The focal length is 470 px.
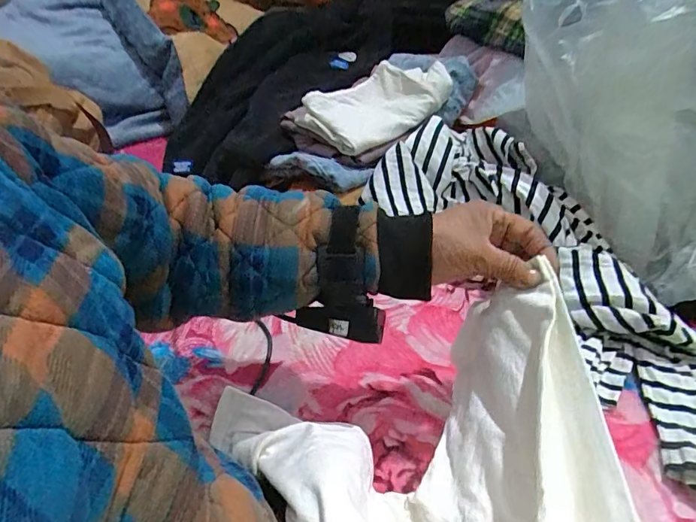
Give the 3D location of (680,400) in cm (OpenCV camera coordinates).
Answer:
(31.8, 13.4, 44.8)

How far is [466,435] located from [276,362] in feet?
0.74

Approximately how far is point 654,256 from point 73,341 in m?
0.58

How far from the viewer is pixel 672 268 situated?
51.6cm

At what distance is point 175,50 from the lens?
811mm

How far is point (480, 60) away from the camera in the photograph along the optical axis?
693 millimetres

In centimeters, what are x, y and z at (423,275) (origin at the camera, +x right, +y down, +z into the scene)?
(6.2, 1.2, 38.7)

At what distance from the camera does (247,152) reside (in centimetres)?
77.1

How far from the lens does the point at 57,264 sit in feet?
0.63

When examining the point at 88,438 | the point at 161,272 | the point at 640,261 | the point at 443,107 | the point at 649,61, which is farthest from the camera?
the point at 443,107

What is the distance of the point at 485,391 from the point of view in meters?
0.39

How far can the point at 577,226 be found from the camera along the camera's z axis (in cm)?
55.2

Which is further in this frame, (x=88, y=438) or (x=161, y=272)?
(x=161, y=272)

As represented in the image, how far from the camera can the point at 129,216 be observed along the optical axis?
0.29 metres

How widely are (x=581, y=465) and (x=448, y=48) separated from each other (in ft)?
2.11

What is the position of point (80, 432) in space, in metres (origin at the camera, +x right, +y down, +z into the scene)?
(-0.096, 0.062, 0.168)

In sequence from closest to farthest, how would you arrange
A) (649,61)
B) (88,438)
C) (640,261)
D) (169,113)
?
1. (88,438)
2. (649,61)
3. (640,261)
4. (169,113)

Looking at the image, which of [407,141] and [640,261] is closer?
[640,261]

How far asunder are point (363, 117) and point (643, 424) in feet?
1.58

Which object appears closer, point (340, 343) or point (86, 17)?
point (340, 343)

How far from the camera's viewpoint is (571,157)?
0.58 m

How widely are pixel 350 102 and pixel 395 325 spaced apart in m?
0.32

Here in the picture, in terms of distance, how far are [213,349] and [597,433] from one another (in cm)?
39.0
